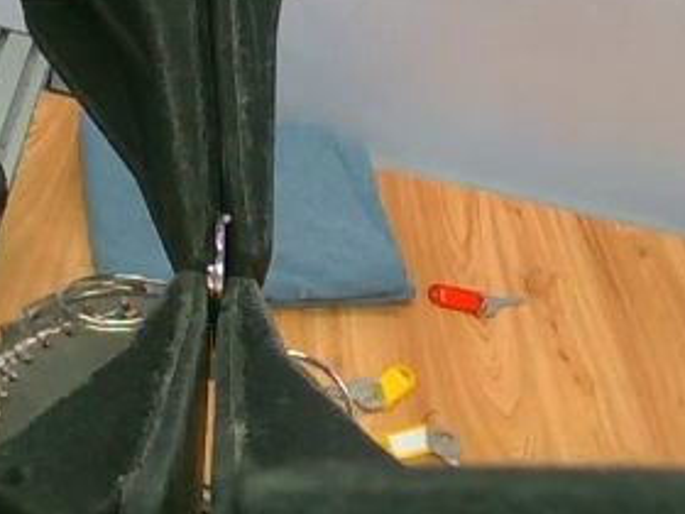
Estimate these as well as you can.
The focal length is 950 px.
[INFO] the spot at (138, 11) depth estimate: 144 mm
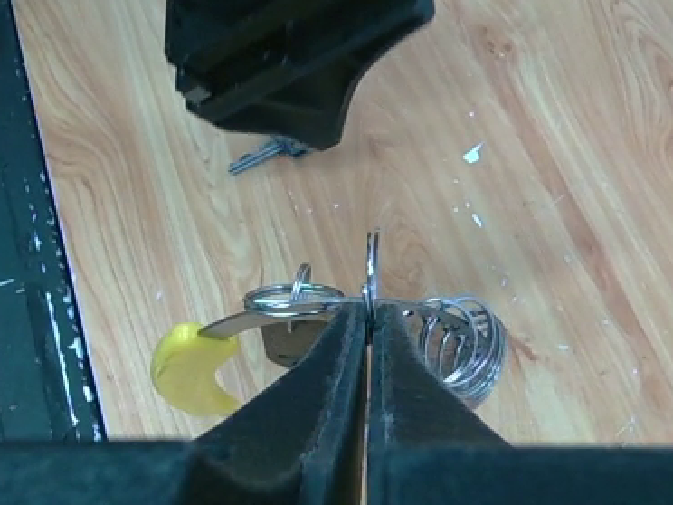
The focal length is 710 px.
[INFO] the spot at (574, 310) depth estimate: 371 mm
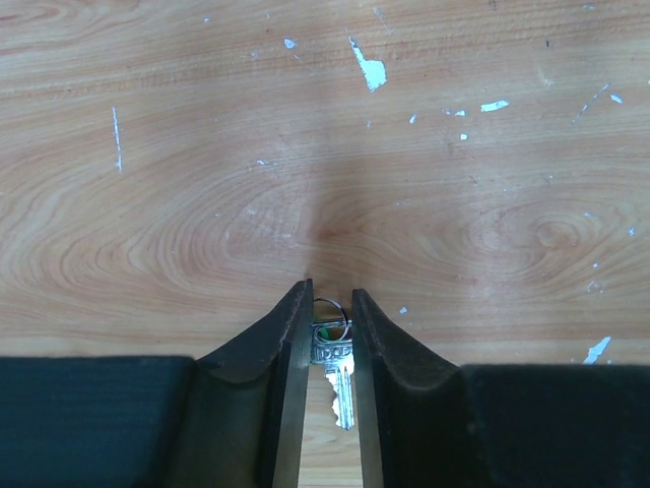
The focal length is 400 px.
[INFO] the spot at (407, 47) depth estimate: 127 mm
